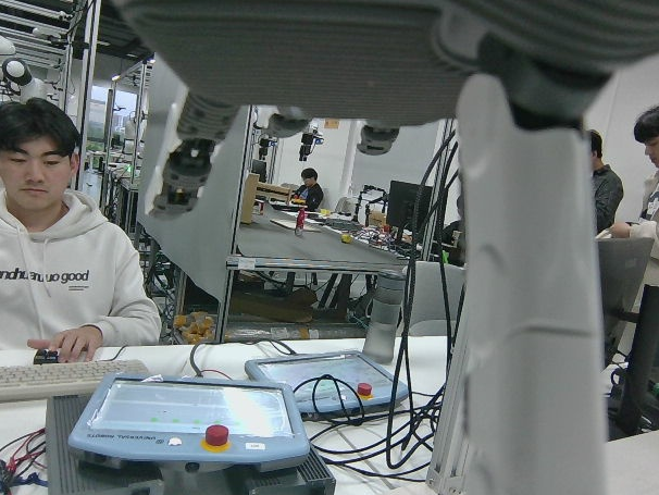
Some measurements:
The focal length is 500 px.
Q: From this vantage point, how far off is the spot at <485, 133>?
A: 7.6 centimetres
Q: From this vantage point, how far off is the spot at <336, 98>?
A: 10.2 centimetres
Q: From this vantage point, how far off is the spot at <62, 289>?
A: 126.0 centimetres
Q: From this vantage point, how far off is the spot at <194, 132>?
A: 15.6 centimetres
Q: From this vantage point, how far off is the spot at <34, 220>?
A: 127.0 centimetres
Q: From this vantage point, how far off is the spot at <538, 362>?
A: 7.1 centimetres
